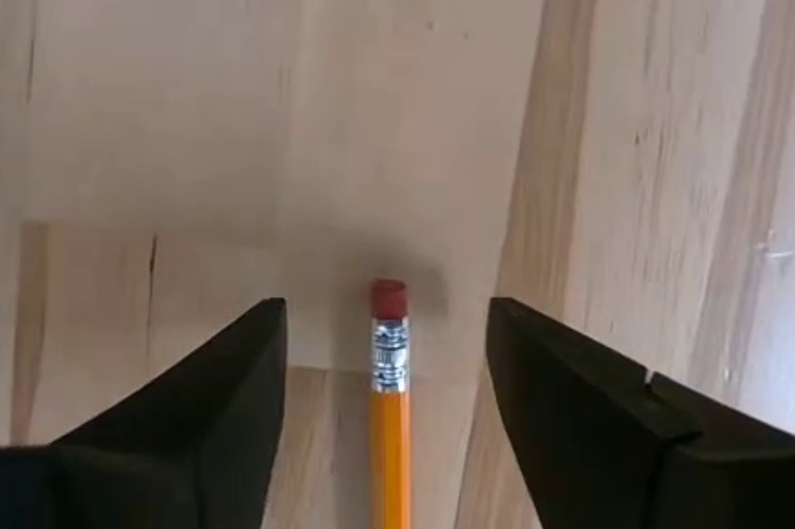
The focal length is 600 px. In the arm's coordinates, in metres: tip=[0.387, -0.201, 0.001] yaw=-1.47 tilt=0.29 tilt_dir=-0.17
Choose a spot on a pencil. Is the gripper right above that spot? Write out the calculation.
Pencil: pixel (388, 296)
Where the gripper would land: (395, 314)
Error right in the picture ≈ -0.002 m
Error up in the picture ≈ 0.003 m
Picture right, in the arm's axes = (cos(yaw), sin(yaw)) = (cos(-1.47), sin(-1.47)) = (0.101, -0.995)
Picture up, in the arm's axes = (-sin(yaw), cos(yaw)) = (0.995, 0.101)
Move = error right × picture right + error up × picture up = -0.002 × (0.101, -0.995) + 0.003 × (0.995, 0.101) = (0.003, 0.002) m
Goal = tip + move = (0.387, -0.201) + (0.003, 0.002) = (0.390, -0.199) m
Length of the move = √(0.003² + 0.002²) = 0.004 m
Lined up (within 0.02 m)? 0.004 < 0.02, so yes
